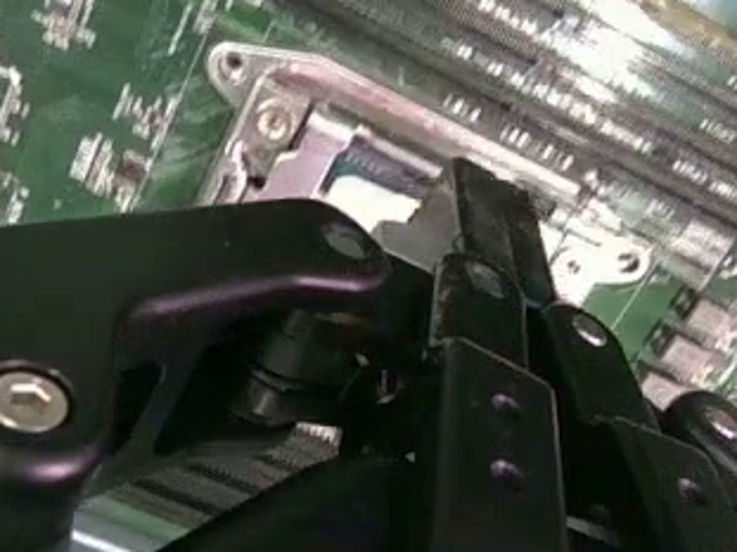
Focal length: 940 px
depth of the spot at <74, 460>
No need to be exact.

7 centimetres

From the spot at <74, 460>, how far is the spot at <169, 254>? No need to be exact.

3 centimetres

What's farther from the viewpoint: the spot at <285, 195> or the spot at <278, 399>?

the spot at <285, 195>

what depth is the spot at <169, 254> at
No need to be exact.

10 centimetres

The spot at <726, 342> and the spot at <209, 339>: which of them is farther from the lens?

the spot at <726, 342>

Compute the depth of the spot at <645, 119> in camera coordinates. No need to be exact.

19 centimetres

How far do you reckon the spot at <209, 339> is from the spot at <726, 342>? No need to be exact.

15 centimetres

